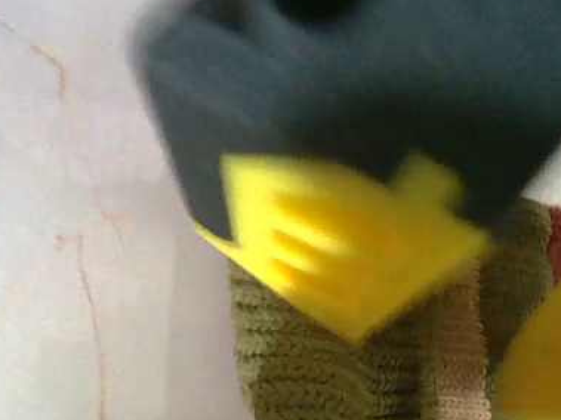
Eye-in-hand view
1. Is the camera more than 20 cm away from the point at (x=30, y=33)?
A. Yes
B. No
B
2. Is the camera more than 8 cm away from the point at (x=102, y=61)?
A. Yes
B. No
A
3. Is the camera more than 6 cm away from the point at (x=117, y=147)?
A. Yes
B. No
A
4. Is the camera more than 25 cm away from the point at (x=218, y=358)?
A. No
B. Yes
A
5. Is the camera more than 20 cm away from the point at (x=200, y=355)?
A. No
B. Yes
A
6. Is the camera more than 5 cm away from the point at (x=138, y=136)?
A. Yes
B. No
A
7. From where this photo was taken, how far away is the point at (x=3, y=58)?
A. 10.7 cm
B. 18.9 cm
A
